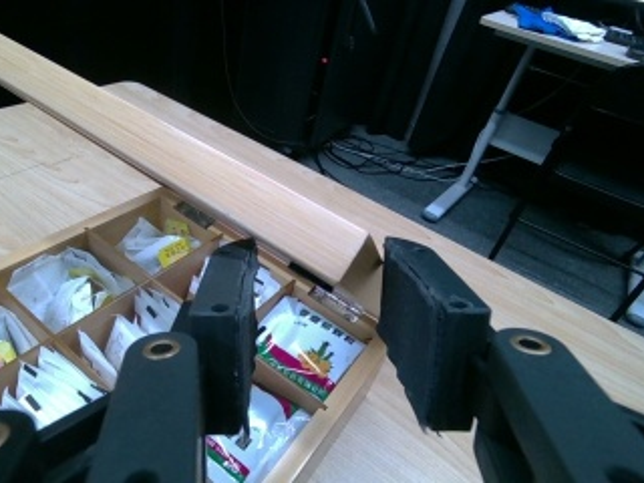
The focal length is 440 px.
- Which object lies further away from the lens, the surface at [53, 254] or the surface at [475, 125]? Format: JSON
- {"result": "surface at [475, 125]"}
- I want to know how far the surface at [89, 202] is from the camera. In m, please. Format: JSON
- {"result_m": 0.439}
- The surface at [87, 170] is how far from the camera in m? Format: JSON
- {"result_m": 0.481}
